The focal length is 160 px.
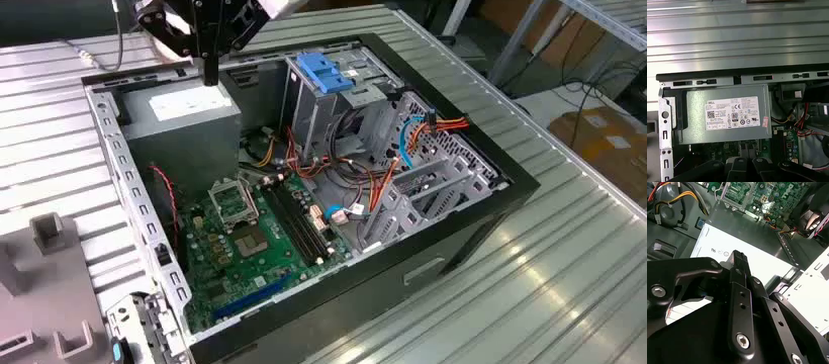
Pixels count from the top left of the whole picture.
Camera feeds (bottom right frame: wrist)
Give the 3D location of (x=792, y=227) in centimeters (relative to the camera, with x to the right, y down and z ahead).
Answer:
(7.8, -6.7, 24.1)

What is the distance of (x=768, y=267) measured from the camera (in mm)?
227

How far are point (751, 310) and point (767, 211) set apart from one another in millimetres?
276

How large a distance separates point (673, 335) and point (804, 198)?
273mm

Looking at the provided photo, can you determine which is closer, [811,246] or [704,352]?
[704,352]

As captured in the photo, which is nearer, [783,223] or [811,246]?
[811,246]

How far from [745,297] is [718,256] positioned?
0.436 feet

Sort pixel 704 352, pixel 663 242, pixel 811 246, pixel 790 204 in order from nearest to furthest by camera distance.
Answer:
pixel 704 352
pixel 663 242
pixel 811 246
pixel 790 204

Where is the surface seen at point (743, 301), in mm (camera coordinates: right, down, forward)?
(3, 15, 87)

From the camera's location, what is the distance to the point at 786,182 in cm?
29.1

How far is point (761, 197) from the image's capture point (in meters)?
0.303

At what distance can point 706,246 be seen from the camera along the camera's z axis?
8.17 inches

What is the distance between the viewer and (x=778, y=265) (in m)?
0.225

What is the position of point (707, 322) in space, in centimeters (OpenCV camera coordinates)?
(-1.4, 2.3, 7.4)

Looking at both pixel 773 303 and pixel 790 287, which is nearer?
pixel 773 303

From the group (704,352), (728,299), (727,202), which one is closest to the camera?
(704,352)

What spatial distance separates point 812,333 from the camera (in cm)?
9.3

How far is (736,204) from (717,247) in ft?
0.428

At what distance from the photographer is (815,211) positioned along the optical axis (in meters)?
0.221

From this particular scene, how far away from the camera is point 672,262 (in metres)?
0.092

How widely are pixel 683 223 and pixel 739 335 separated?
0.325 m

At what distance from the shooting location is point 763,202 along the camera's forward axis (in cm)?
30.8

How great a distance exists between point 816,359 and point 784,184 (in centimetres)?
28.7
